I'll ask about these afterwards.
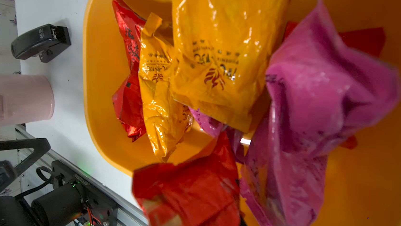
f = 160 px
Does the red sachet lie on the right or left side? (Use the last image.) Left
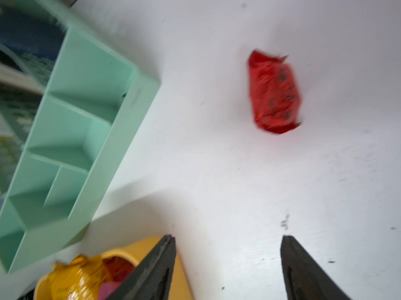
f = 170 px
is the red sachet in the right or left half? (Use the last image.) Right
